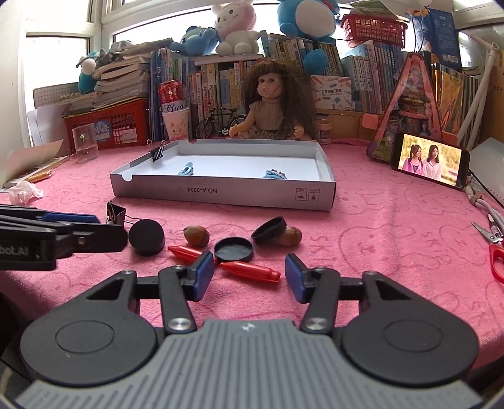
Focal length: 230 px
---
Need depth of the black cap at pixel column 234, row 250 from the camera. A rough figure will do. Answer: The distance between the lens and the black cap at pixel column 234, row 250 is 20 centimetres.
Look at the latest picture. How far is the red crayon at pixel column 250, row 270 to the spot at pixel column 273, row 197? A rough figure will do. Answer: The segment joining the red crayon at pixel column 250, row 270 and the spot at pixel column 273, row 197 has a length of 11 centimetres.
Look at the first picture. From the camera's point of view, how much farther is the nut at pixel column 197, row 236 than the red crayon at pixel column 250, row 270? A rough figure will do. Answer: How much farther the nut at pixel column 197, row 236 is than the red crayon at pixel column 250, row 270 from the camera: 3 centimetres.
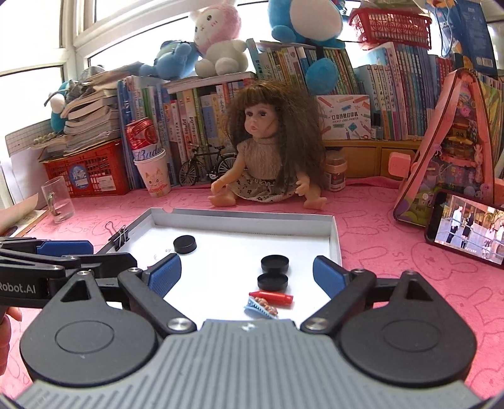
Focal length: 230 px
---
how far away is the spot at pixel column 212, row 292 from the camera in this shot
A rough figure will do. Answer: As far as I can tell, the spot at pixel column 212, row 292 is 25 centimetres from the camera.
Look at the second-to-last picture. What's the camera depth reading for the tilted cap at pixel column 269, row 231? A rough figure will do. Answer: The depth at the tilted cap at pixel column 269, row 231 is 20 centimetres.
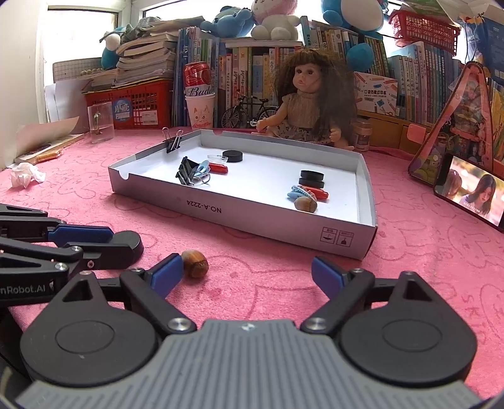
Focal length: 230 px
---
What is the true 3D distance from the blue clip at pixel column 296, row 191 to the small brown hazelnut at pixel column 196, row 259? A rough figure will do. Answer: Going straight from the blue clip at pixel column 296, row 191 to the small brown hazelnut at pixel column 196, row 259 covers 15 centimetres.
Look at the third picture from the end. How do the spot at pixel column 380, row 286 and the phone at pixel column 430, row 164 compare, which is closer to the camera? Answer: Between the spot at pixel column 380, row 286 and the phone at pixel column 430, row 164, the one more in the foreground is the spot at pixel column 380, row 286.
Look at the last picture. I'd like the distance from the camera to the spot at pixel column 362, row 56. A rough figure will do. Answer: The spot at pixel column 362, row 56 is at a depth of 44 centimetres.
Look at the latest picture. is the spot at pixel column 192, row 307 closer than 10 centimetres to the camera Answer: No.
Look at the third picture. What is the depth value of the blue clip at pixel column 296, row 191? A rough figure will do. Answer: The distance between the lens and the blue clip at pixel column 296, row 191 is 27 centimetres.
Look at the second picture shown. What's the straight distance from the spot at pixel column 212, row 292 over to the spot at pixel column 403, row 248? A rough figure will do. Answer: Measured in 3D, the distance from the spot at pixel column 212, row 292 to the spot at pixel column 403, row 248 is 25 centimetres.
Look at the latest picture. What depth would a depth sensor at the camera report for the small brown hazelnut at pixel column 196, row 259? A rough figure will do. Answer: The small brown hazelnut at pixel column 196, row 259 sits 16 centimetres from the camera.
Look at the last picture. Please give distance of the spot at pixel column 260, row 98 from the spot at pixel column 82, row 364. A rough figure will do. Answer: Taking depth into account, the spot at pixel column 260, row 98 and the spot at pixel column 82, row 364 are 64 centimetres apart.
